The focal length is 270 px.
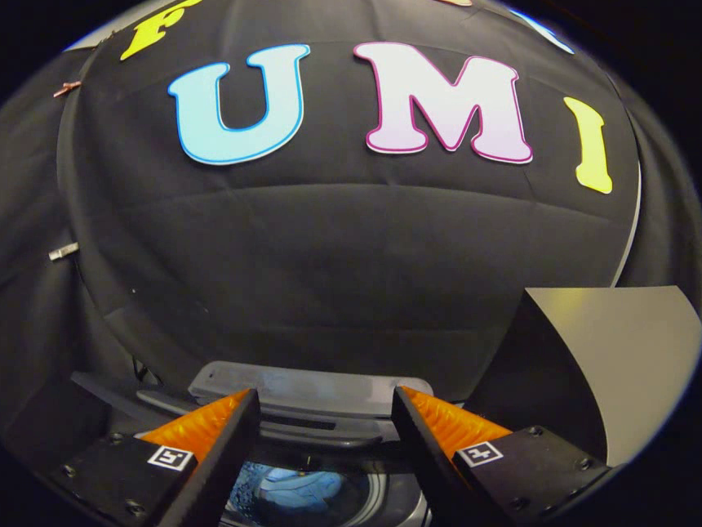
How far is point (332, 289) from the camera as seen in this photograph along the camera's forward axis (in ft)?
1.910

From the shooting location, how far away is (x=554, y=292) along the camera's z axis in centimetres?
18.7

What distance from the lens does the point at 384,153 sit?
45.5 centimetres

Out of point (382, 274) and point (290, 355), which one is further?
point (290, 355)

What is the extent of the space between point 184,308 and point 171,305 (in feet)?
0.172

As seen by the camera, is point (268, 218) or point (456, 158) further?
point (268, 218)

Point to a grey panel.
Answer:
(622, 356)

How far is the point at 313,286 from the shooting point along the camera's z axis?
0.581 m

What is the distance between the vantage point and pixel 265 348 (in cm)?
67.4

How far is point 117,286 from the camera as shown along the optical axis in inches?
23.39

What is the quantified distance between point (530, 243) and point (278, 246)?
0.560 m

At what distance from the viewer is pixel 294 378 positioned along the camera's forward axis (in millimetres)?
270

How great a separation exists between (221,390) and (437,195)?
0.510 meters

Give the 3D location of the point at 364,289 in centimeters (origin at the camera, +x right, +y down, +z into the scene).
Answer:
(3.0, 6.5, 57.9)

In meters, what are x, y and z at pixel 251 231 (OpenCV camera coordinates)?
(-0.205, -0.079, 0.528)

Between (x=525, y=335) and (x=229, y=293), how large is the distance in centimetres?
60.7

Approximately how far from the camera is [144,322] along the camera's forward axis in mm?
668

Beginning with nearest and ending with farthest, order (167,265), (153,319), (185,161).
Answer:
(185,161)
(167,265)
(153,319)

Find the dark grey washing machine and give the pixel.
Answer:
(402, 515)
